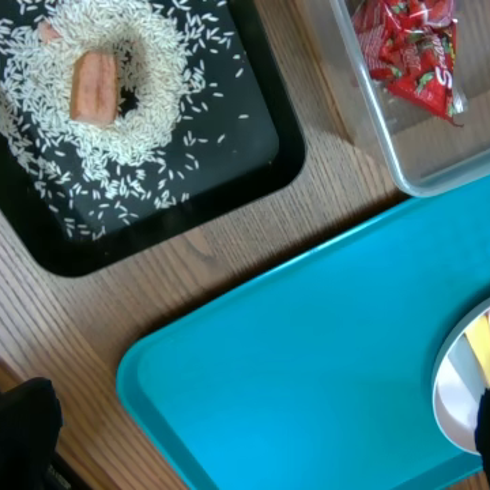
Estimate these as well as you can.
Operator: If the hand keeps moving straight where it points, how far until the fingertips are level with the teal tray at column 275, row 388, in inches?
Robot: Something like 8.7 inches.
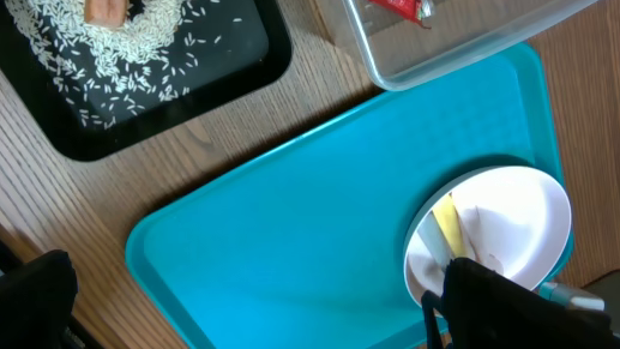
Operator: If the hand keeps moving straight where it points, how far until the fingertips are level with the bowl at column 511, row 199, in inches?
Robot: Something like 10.2 inches.
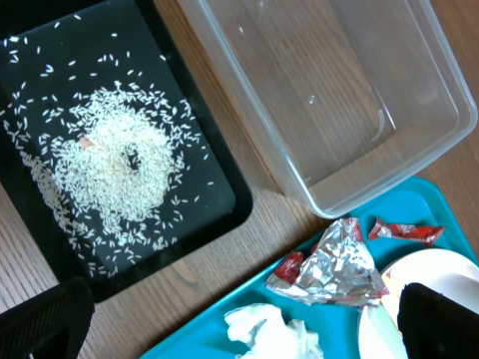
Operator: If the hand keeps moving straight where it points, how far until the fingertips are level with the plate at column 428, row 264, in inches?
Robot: Something like 8.7 inches.
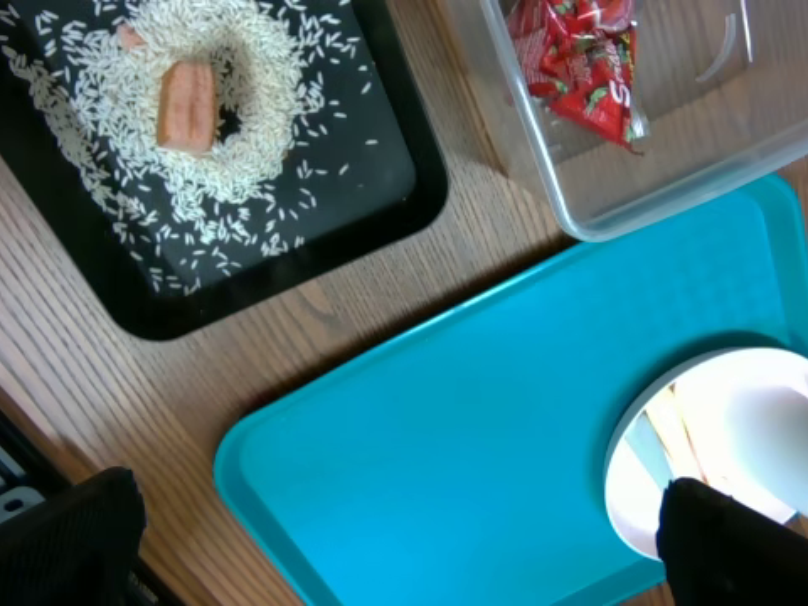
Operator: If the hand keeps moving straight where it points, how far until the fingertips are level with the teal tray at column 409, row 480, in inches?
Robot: Something like 8.6 inches.
